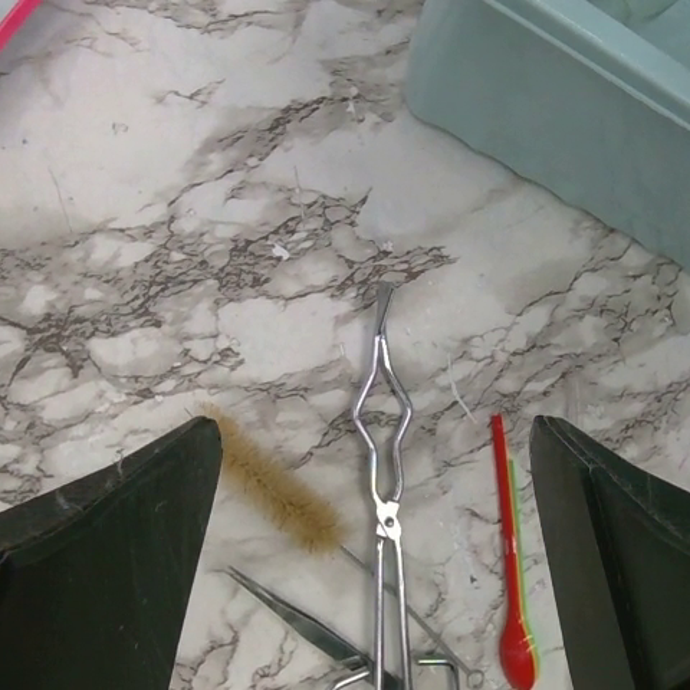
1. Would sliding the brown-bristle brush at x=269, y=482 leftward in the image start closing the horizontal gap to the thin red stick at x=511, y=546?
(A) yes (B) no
B
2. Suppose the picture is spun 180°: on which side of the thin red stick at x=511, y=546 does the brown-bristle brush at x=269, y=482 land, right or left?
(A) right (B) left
A
